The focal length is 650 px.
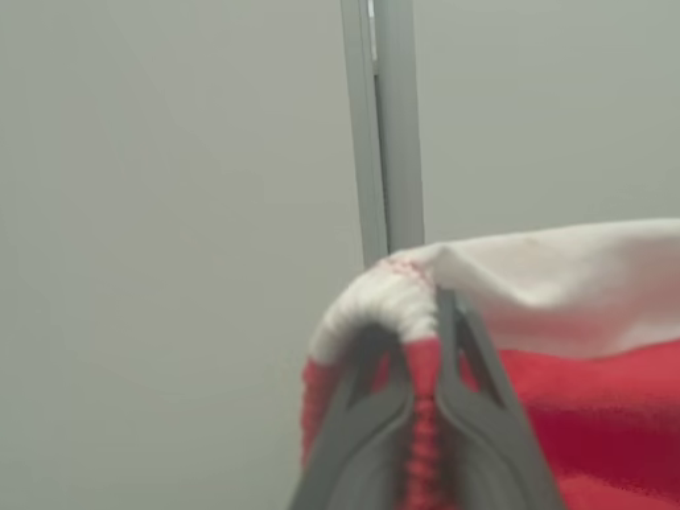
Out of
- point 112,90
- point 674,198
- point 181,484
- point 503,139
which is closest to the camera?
point 112,90

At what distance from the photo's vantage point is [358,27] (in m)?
0.643

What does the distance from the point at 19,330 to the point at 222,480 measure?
24.0 centimetres

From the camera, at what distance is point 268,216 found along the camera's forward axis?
64.4cm

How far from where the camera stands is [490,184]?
731 mm

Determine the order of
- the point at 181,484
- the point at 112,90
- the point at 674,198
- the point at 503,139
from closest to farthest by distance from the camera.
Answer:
the point at 112,90
the point at 181,484
the point at 503,139
the point at 674,198

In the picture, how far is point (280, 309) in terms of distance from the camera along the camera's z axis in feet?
2.187

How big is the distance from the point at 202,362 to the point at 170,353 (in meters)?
0.031

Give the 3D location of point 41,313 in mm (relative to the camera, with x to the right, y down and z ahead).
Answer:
(-249, 49, 583)

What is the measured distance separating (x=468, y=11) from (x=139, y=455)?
1.820 ft

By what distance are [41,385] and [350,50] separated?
0.415 m

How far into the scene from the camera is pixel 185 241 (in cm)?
61.9

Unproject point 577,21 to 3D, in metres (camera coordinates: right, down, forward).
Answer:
(0.281, -0.277, 0.729)

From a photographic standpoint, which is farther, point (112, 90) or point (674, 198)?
point (674, 198)

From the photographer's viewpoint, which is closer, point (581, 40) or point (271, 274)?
point (271, 274)

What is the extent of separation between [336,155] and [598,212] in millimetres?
353

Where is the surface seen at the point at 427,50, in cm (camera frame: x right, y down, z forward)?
(9.3, -21.6, 67.1)

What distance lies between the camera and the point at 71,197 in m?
0.576

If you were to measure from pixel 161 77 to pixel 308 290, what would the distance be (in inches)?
9.53

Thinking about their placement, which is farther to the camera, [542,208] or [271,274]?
[542,208]

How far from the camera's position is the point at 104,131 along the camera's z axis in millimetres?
577

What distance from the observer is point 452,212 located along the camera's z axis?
0.721 metres

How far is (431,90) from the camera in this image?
0.682 metres
